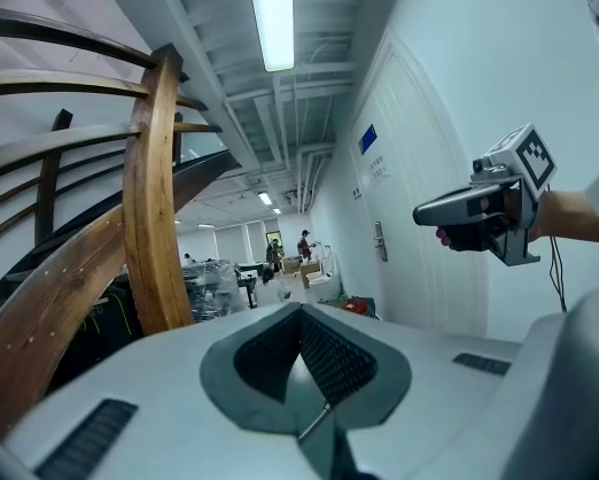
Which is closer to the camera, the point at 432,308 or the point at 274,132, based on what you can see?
the point at 432,308

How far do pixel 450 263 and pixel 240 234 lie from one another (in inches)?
187.96

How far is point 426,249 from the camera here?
2.863 ft

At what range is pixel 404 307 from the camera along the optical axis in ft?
4.021

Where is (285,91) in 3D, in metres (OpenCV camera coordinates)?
(-0.119, -1.218, 1.125)

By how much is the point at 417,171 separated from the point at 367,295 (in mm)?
1708

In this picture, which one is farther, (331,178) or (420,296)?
(331,178)

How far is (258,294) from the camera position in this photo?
259.5 centimetres

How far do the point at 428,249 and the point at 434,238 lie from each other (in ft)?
0.302

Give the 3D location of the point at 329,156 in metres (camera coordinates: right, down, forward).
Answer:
(0.462, -1.250, 2.401)

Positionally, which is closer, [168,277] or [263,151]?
[168,277]

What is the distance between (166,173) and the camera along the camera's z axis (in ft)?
1.923

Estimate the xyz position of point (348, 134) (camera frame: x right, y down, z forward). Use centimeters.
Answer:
(50.2, -106.3, 153.7)

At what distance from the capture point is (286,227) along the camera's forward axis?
4.693 meters

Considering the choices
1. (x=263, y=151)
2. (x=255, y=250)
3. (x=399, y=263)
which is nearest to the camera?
(x=399, y=263)

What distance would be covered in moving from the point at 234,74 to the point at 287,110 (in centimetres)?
62.8

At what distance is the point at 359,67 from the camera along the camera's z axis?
2.913 feet

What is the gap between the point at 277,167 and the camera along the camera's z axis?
266.2cm

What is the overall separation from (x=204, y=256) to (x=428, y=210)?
5.467 metres

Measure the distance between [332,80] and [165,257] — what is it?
1.664 metres

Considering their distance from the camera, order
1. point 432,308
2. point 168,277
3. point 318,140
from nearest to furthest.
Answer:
point 168,277 < point 432,308 < point 318,140

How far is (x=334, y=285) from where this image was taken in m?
3.664

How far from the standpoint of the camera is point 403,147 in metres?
0.822
